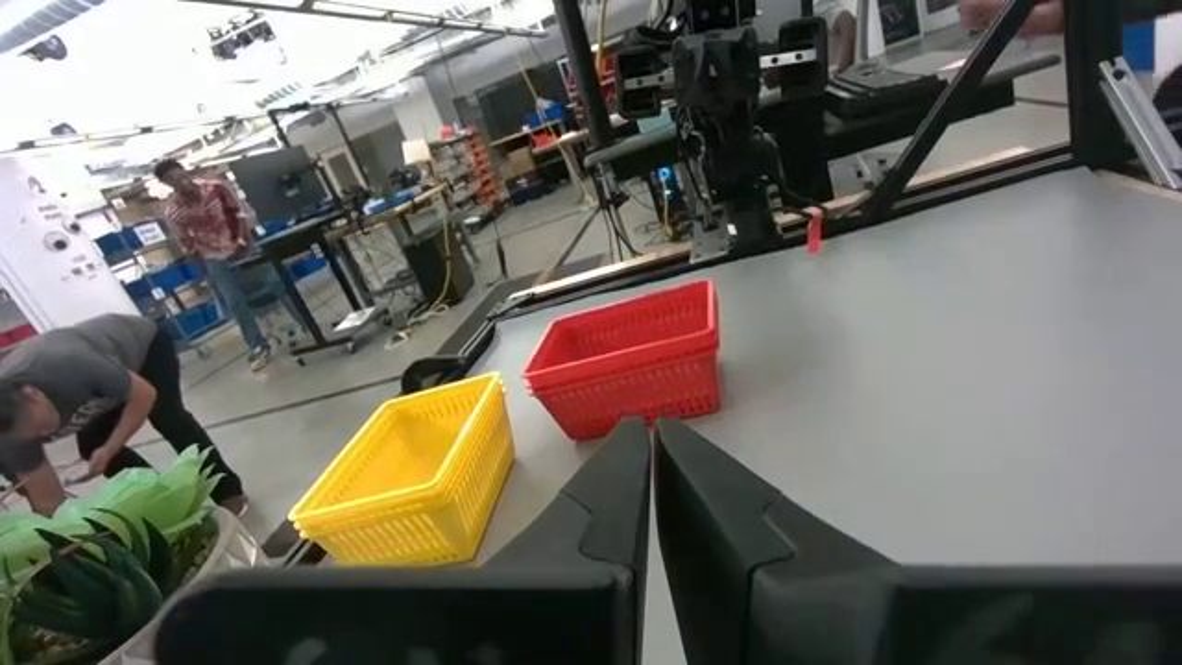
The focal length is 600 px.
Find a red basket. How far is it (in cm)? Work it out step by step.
Pixel: (628, 361)
Edges: (529, 390), (719, 342)
Size in the image = sqrt((719 - 529)^2 + (390 - 342)^2) = 196 px
Real size: about 16.0 cm
Depth = focal length * real size / size in the image = 600 * 16.0 / 196 = 49.0 cm
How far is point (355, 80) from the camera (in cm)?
448.1
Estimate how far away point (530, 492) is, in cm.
47.4
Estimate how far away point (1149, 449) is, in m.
0.306
